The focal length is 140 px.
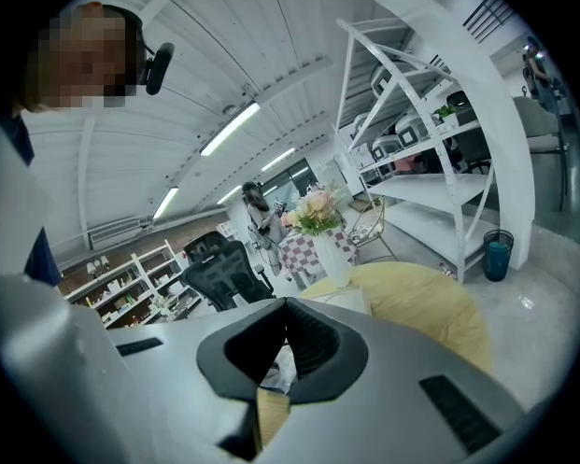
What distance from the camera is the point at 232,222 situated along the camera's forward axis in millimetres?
4781

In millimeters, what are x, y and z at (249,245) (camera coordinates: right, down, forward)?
(-1481, 485, 5093)

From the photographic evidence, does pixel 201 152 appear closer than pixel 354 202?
Yes

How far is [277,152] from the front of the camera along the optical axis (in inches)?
165.03

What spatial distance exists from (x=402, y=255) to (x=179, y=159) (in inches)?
151.17

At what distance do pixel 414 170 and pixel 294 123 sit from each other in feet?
10.337

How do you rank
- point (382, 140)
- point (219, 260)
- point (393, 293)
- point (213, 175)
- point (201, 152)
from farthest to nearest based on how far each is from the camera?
point (213, 175) → point (201, 152) → point (382, 140) → point (219, 260) → point (393, 293)

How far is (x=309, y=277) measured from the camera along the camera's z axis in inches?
76.82

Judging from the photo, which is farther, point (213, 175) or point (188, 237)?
point (188, 237)

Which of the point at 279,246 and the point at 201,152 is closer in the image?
the point at 279,246

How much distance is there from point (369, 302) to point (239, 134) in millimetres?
3389

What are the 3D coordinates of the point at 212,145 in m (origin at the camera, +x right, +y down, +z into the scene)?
(-1.221, -1.368, 1.851)

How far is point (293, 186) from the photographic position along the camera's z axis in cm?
497.9

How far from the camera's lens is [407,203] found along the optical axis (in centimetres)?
193.4

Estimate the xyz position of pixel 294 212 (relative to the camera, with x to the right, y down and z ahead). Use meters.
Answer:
(0.013, -0.055, 0.392)

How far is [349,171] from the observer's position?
4.694m

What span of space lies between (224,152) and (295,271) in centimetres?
306.9

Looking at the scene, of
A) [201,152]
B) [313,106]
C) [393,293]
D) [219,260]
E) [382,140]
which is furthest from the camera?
[313,106]

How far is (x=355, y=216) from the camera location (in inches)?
139.75

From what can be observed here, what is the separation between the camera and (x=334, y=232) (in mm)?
1235

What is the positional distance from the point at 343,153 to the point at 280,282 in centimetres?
482.2

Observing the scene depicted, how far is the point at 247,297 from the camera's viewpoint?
3.469 ft

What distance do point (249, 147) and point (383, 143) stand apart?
3.083 meters
